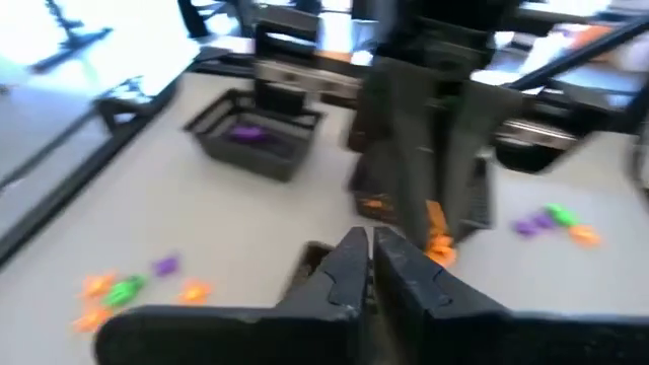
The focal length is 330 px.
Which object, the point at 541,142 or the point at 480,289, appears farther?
the point at 480,289

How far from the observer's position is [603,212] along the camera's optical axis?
0.412 metres

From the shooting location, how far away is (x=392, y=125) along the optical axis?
145mm

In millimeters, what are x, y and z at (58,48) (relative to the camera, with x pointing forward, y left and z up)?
(2439, 2017, 1030)

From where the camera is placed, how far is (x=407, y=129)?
0.471 ft

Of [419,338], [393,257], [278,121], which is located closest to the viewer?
[419,338]

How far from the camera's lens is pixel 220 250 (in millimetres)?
353

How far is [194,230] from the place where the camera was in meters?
0.368

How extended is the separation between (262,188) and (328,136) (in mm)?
136

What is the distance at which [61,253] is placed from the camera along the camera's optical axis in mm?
339

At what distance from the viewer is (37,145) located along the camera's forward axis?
1.724m

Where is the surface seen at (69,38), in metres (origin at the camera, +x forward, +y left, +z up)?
(2.514, 1.993, 1.141)

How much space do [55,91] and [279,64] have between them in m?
2.619

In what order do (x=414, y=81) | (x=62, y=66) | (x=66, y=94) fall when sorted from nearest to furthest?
(x=414, y=81) < (x=66, y=94) < (x=62, y=66)

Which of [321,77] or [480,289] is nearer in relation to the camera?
[321,77]

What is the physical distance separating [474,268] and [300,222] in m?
0.197

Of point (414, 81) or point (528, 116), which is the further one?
point (528, 116)

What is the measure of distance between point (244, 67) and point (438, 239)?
22.33 inches

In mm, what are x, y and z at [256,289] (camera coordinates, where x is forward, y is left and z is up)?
(325, 71, -103)

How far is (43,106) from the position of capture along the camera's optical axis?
1.960 m

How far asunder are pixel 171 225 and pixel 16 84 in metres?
2.620

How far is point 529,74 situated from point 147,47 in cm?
281.7

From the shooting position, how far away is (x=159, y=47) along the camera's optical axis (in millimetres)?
2548
